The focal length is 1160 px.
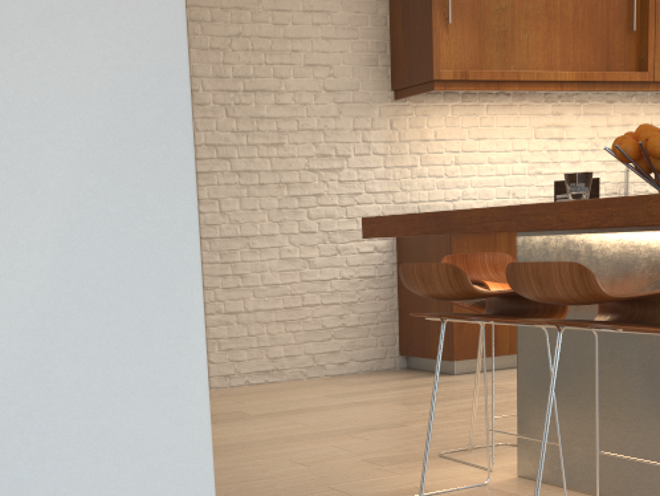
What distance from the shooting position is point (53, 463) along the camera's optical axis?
205 centimetres

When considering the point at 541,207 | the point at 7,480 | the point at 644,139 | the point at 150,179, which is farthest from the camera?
the point at 644,139

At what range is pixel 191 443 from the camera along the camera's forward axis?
218cm

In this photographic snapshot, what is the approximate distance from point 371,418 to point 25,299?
3613 millimetres

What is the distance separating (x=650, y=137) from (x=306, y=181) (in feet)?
12.4

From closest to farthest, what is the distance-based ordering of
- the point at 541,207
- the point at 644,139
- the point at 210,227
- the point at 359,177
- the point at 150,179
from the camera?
the point at 150,179
the point at 541,207
the point at 644,139
the point at 210,227
the point at 359,177

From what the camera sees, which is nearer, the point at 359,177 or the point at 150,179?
the point at 150,179

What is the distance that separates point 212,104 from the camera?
689 cm

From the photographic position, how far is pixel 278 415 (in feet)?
18.7

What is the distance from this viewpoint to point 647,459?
11.5 feet

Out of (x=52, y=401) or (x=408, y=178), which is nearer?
(x=52, y=401)

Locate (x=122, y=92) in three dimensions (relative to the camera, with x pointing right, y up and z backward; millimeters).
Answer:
(-371, 272, -2133)

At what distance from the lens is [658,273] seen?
3.47 meters

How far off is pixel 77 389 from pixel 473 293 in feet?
5.40

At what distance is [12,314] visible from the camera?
79.7 inches

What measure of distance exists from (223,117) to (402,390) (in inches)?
74.4

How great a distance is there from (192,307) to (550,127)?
20.3 feet

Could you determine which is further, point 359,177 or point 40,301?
point 359,177

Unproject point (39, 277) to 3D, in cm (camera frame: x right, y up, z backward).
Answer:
(-51, -5, -205)

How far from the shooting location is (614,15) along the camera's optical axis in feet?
25.6

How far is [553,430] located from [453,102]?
13.5 ft

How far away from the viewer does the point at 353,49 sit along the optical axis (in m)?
7.34

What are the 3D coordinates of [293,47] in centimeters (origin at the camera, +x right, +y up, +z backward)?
(-22, 114, -714)
